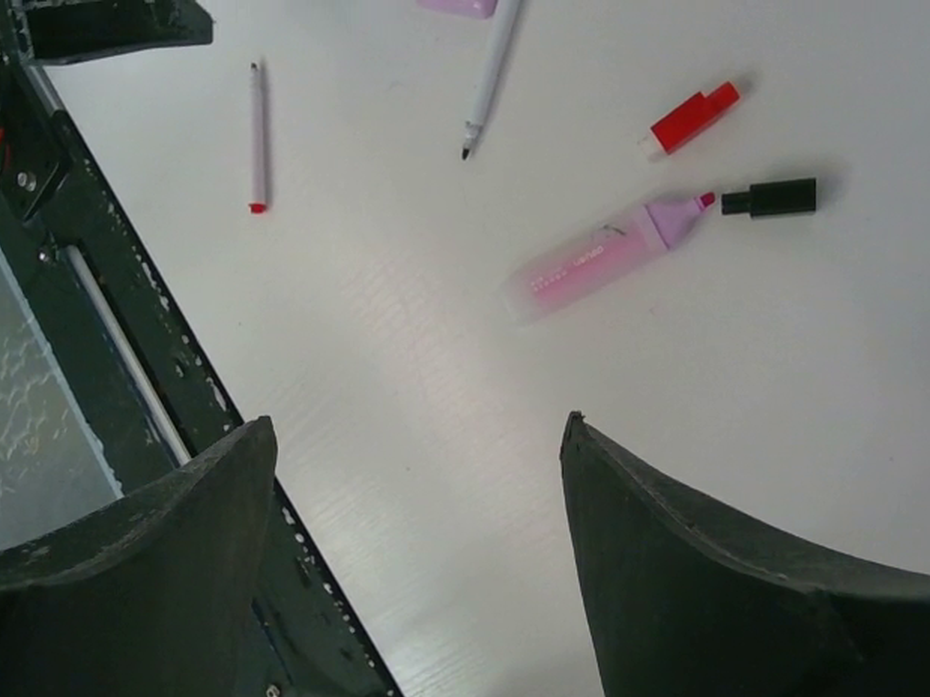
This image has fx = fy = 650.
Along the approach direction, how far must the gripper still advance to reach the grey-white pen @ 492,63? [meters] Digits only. 0.219
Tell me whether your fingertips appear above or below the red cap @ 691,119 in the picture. below
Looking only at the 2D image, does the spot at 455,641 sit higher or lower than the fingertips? lower
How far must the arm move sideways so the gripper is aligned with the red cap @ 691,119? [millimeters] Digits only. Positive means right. +111
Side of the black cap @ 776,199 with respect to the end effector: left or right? right
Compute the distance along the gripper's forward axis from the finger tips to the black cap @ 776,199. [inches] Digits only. 4.9
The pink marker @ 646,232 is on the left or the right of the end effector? right
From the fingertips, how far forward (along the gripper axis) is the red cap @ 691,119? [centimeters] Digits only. 16.0
